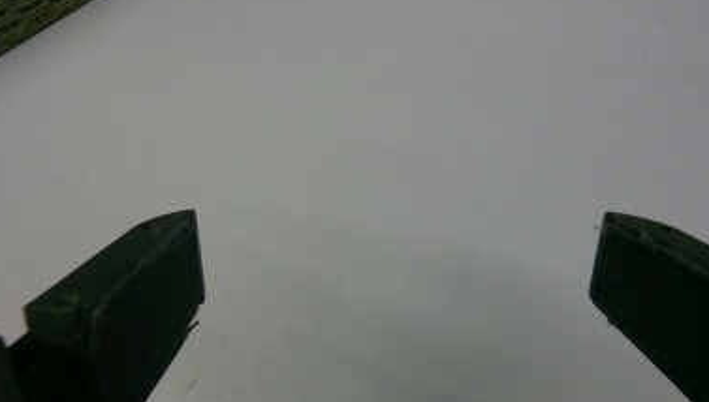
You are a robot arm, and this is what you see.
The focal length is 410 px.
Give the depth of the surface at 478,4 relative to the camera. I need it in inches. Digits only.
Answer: 11.7
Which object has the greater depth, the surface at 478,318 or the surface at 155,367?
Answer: surface at 478,318
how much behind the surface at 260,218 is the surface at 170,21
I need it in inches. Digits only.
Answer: 5.2
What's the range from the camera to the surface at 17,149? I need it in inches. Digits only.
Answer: 10.3
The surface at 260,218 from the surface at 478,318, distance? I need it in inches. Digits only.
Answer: 4.4
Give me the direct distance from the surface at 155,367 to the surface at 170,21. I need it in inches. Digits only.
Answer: 13.4
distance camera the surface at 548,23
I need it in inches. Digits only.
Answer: 10.7
